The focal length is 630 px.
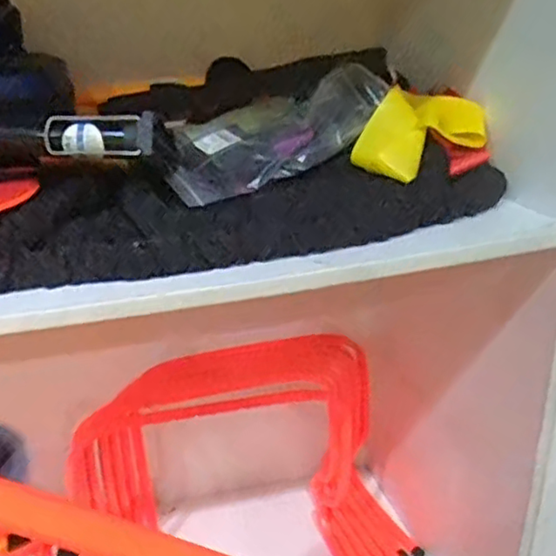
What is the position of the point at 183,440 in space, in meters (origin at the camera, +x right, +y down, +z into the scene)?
(-0.204, 0.351, 1.320)

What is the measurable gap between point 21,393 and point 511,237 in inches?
35.17

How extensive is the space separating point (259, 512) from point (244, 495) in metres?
0.059

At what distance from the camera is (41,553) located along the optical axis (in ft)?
3.559

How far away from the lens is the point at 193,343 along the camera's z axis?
1.281m

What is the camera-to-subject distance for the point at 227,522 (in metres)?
1.382

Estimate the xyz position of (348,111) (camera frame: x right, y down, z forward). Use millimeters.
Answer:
(83, -194, 800)

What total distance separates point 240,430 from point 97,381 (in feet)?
1.063

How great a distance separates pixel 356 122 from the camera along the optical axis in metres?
0.803

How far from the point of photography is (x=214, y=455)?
52.93 inches

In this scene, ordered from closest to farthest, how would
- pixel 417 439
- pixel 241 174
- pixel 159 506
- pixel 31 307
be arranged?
pixel 31 307, pixel 241 174, pixel 417 439, pixel 159 506

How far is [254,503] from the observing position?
1389 millimetres

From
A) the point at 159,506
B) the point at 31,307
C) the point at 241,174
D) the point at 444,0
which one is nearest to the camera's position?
the point at 31,307

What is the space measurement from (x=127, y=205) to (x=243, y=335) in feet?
2.085

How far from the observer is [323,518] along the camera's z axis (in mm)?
1246

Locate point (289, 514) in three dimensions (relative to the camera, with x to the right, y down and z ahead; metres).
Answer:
(0.027, 0.548, 1.400)

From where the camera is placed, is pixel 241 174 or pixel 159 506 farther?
pixel 159 506

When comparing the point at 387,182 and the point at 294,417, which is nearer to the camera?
the point at 387,182

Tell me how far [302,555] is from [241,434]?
35.4cm

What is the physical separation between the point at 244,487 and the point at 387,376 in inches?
16.15

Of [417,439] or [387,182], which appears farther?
[417,439]

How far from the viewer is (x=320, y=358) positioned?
1162mm

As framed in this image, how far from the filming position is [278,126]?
0.838 metres
